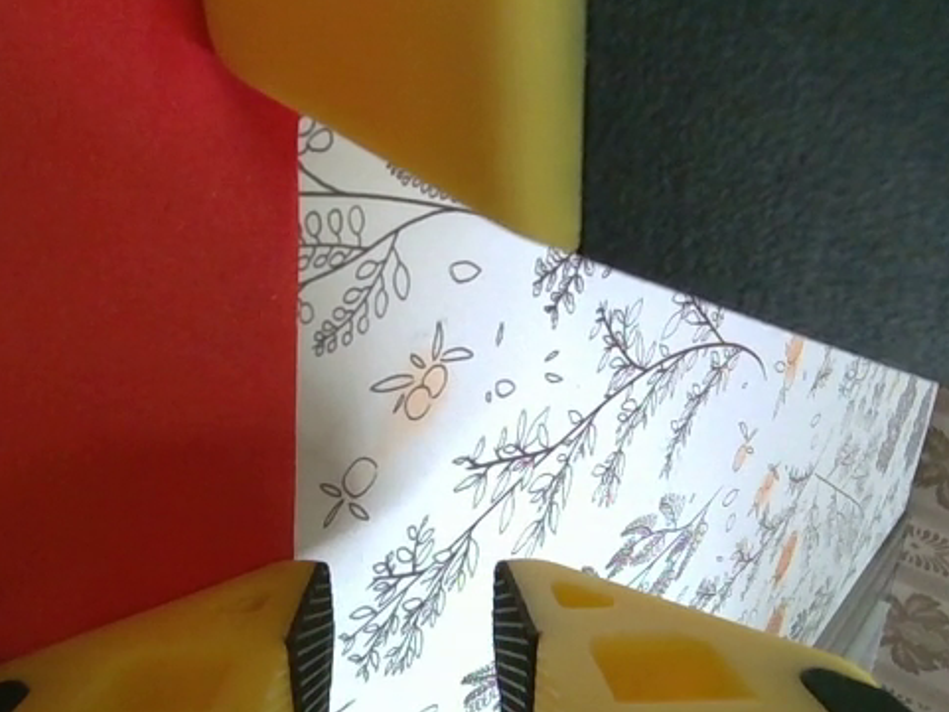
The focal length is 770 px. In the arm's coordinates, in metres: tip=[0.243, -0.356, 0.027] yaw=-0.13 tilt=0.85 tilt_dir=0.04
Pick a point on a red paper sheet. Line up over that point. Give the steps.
Red paper sheet: at (30, 202)
Going straight down, the gripper lands at: (348, 554)
Error right in the image ≈ -0.033 m
Error up in the image ≈ 0.052 m
Image right, in the arm's axes = (cos(yaw), sin(yaw)) = (cos(-0.13), sin(-0.13)) = (0.992, -0.130)
Image up, in the arm's axes = (-sin(yaw), cos(yaw)) = (0.130, 0.992)
Move = error right × image right + error up × image up = -0.033 × (0.992, -0.130) + 0.052 × (0.130, 0.992) = (-0.026, 0.056) m
Target = tip + move = (0.243, -0.356) + (-0.026, 0.056) = (0.217, -0.300) m
Length of the move = √((-0.026)² + 0.056²) = 0.062 m
Already lined up (within 0.02 m)? 0.062 ≥ 0.02, so no
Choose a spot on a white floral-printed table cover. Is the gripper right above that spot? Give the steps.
White floral-printed table cover: at (513, 399)
Going straight down, the gripper lands at: (348, 554)
Error right in the image ≈ 0.036 m
Error up in the image ≈ 0.010 m
Image right, in the arm's axes = (cos(yaw), sin(yaw)) = (cos(-0.13), sin(-0.13)) = (0.992, -0.130)
Image up, in the arm's axes = (-sin(yaw), cos(yaw)) = (0.130, 0.992)
Move = error right × image right + error up × image up = 0.036 × (0.992, -0.130) + 0.010 × (0.130, 0.992) = (0.037, 0.005) m
Target = tip + move = (0.243, -0.356) + (0.037, 0.005) = (0.280, -0.351) m
Length of the move = √(0.037² + 0.005²) = 0.037 m
Lined up (within 0.02 m)? 0.037 ≥ 0.02, so no
